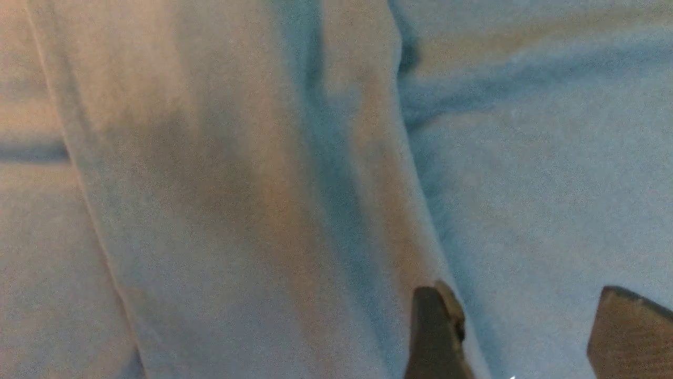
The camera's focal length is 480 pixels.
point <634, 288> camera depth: 23.3 centimetres
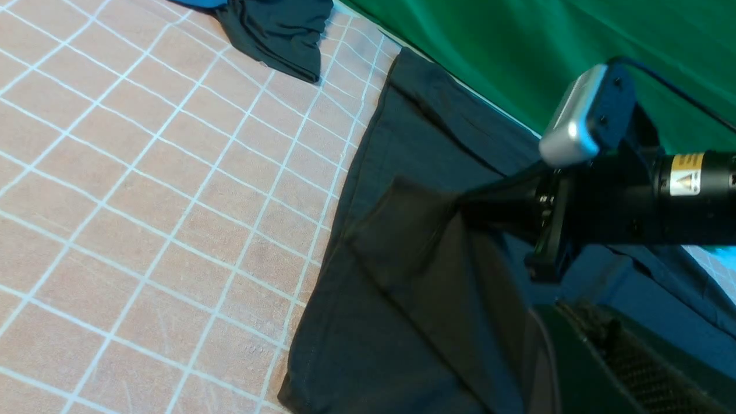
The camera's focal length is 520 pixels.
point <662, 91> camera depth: 70.5 centimetres
